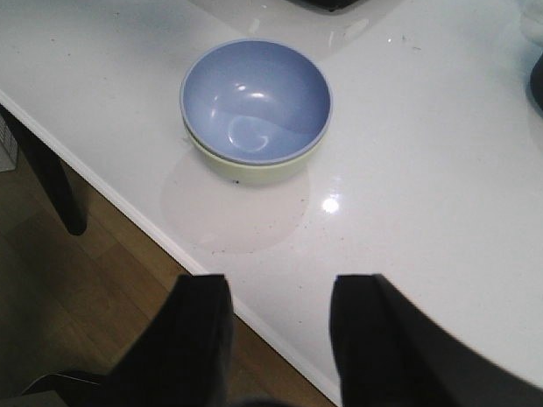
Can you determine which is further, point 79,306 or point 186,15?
point 79,306

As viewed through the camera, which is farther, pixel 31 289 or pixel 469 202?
pixel 31 289

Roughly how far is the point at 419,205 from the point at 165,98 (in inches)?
11.51

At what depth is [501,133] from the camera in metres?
0.475

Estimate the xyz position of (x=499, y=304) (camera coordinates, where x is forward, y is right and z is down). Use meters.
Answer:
(0.366, 0.191, 0.084)

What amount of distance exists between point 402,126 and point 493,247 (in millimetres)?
157

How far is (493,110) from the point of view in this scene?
0.493 m

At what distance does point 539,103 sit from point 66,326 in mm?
1054

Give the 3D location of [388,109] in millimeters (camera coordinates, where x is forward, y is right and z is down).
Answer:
(486, 132, -106)

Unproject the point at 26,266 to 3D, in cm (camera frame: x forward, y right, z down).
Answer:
(112.7, -63.1, 16.2)

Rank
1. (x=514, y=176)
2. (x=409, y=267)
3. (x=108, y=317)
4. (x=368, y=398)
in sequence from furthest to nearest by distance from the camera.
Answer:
(x=108, y=317)
(x=514, y=176)
(x=409, y=267)
(x=368, y=398)

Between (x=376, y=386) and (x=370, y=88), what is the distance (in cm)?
46.4

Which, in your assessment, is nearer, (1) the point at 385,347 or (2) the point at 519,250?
(1) the point at 385,347

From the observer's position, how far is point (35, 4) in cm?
55.3

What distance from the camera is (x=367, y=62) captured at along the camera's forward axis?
0.528m

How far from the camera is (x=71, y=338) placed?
1.037 meters

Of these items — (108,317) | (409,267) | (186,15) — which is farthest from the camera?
(108,317)

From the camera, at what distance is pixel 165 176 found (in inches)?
16.49

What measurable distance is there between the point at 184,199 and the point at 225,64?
13.6 centimetres

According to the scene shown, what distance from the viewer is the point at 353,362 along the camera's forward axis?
0.293 feet

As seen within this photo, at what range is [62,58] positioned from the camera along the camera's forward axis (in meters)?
0.501

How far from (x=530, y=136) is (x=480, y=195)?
0.113 m

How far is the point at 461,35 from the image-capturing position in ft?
1.870
